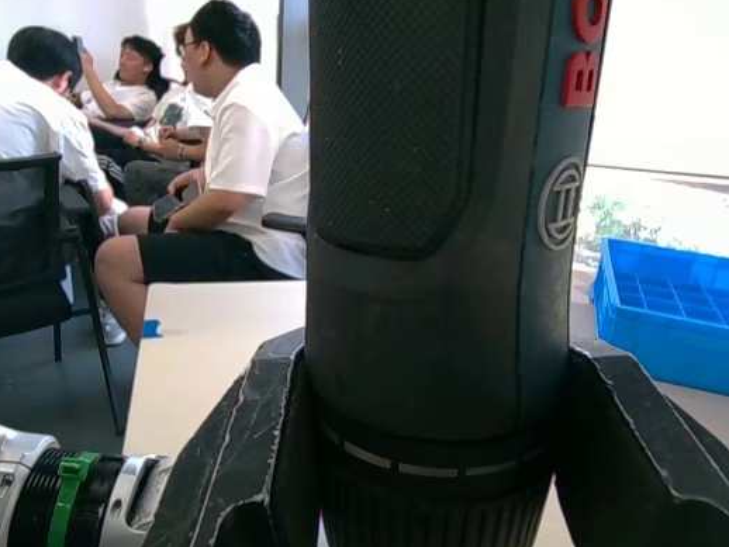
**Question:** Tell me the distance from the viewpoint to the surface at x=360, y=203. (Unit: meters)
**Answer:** 0.065

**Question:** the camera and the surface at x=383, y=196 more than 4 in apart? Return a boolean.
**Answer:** False

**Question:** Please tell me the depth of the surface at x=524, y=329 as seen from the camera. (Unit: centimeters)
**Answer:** 6.6

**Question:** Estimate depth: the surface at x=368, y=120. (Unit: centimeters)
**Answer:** 6.2

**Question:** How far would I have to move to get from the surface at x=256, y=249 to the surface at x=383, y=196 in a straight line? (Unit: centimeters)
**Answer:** 140.6

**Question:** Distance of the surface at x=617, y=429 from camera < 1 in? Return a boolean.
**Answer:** False

